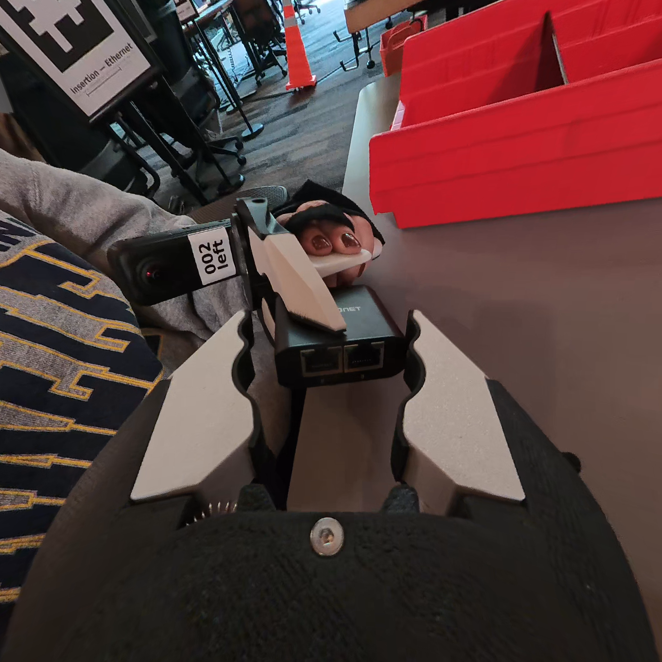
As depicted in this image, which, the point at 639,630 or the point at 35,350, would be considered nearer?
the point at 639,630

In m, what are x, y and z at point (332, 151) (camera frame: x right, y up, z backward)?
(0.007, 1.227, -2.000)

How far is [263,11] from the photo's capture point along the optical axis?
3233 millimetres

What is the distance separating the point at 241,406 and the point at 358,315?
0.063 metres

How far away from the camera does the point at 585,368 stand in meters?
0.184

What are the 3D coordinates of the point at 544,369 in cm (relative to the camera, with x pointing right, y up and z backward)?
(14.1, -2.6, -19.2)

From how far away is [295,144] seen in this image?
7.548 feet

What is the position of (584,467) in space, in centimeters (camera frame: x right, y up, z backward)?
(13.9, -7.5, -15.8)

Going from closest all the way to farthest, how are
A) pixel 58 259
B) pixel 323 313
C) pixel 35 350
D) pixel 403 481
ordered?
pixel 403 481 → pixel 323 313 → pixel 35 350 → pixel 58 259

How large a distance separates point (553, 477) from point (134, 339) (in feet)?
0.921

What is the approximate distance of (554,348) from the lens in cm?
19.7

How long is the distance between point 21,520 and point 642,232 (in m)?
0.459

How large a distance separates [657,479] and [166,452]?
22.3cm

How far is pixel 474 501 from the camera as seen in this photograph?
2.30 inches

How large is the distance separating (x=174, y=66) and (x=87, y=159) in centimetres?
107.6

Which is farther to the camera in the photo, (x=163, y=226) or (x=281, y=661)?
(x=163, y=226)

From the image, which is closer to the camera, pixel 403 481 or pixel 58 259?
pixel 403 481

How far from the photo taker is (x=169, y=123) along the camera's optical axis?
2.065m

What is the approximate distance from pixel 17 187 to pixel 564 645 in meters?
0.416

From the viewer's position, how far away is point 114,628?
40 millimetres

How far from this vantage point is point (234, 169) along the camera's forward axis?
7.986 ft

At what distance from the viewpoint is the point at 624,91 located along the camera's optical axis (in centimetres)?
17.4

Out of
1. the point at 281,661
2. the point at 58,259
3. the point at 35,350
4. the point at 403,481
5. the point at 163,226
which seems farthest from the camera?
the point at 163,226
